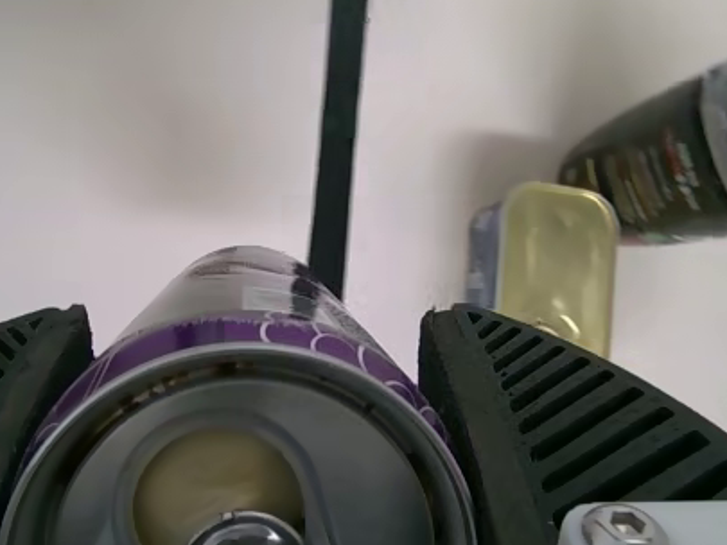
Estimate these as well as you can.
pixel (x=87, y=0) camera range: 33.1 cm.
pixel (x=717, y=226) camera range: 28.6 cm.
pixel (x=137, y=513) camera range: 7.9 cm.
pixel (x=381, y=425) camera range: 8.3 cm.
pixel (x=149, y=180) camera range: 33.3 cm.
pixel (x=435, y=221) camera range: 36.5 cm.
